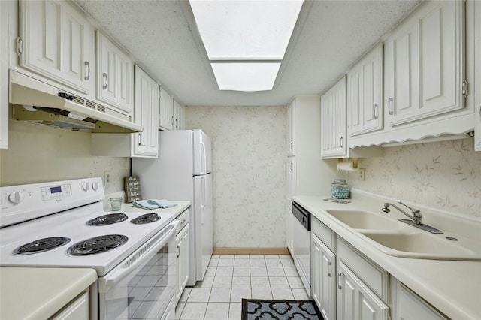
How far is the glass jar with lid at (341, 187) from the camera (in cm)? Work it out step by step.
Edges: (340, 179), (340, 199)
Physical size: about 23.9 cm
Apparent size = 199 - 179 = 20 px
Focal length: about 210 px
Distance from the camera = focal length * physical size / apparent size = 210 * 23.9 / 20 = 250.9 cm
